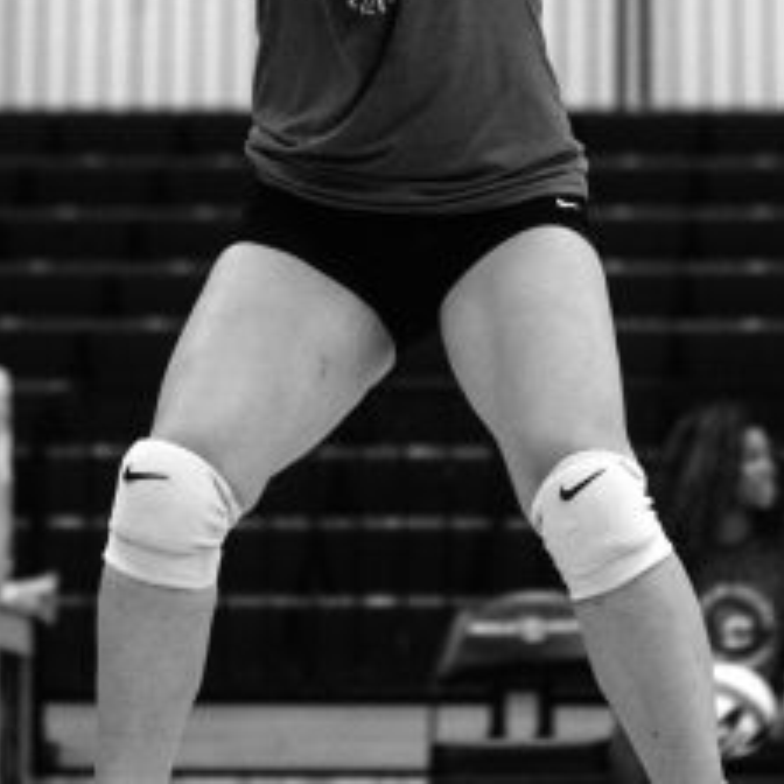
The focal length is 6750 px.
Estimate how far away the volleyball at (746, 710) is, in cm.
1349.6
